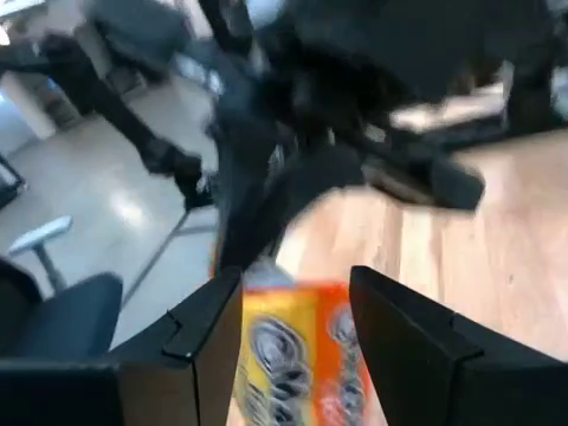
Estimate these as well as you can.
**Looking at this photo, is the spot at column 193, row 243 farther from the camera than the spot at column 150, row 206?**
No.

**What's the depth to the spot at column 154, row 199?**
From the viewpoint of this photo, the spot at column 154, row 199 is 3.54 m away.

**Say the depth of the spot at column 30, row 109.**
The camera depth at the spot at column 30, row 109 is 5.25 m.

**From where this photo was taken, how far away is the spot at column 154, row 218?**
The range from the camera to the spot at column 154, row 218 is 3.20 m.

**In terms of distance from the camera, does the spot at column 200, row 375 exceed the spot at column 195, row 264?**
No.

**What is the true 3D distance from the spot at column 30, row 109 to the spot at column 150, row 206?**
Taking depth into account, the spot at column 30, row 109 and the spot at column 150, row 206 are 3.38 m apart.

